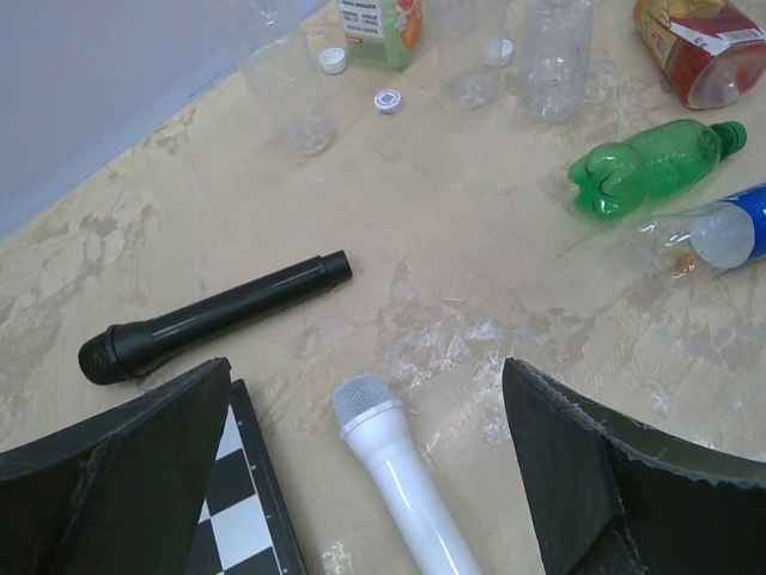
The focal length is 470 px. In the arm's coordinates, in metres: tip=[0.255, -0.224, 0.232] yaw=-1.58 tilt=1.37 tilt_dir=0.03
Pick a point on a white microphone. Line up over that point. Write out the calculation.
White microphone: at (368, 412)
Where the gripper would land: (424, 467)
Offset right in the image ≈ -0.035 m
Offset up in the image ≈ 0.034 m
Image right, in the arm's axes = (cos(yaw), sin(yaw)) = (cos(-1.58), sin(-1.58)) = (-0.009, -1.000)
Image up, in the arm's axes = (-sin(yaw), cos(yaw)) = (1.000, -0.009)
Move = offset right × image right + offset up × image up = -0.035 × (-0.009, -1.000) + 0.034 × (1.000, -0.009) = (0.034, 0.035) m
Goal = tip + move = (0.255, -0.224) + (0.034, 0.035) = (0.289, -0.189) m
Length of the move = √(0.034² + 0.035²) = 0.049 m
Lined up already (within 0.02 m)? 0.049 ≥ 0.02, so no
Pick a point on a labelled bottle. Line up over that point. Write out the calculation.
Labelled bottle: at (652, 167)
Where the gripper would land: (424, 467)
Offset right in the image ≈ 0.192 m
Offset up in the image ≈ 0.216 m
Image right, in the arm's axes = (cos(yaw), sin(yaw)) = (cos(-1.58), sin(-1.58)) = (-0.009, -1.000)
Image up, in the arm's axes = (-sin(yaw), cos(yaw)) = (1.000, -0.009)
Move = offset right × image right + offset up × image up = 0.192 × (-0.009, -1.000) + 0.216 × (1.000, -0.009) = (0.214, -0.194) m
Goal = tip + move = (0.255, -0.224) + (0.214, -0.194) = (0.469, -0.418) m
Length of the move = √(0.214² + (-0.194)²) = 0.289 m
Lined up already (within 0.02 m)? 0.289 ≥ 0.02, so no
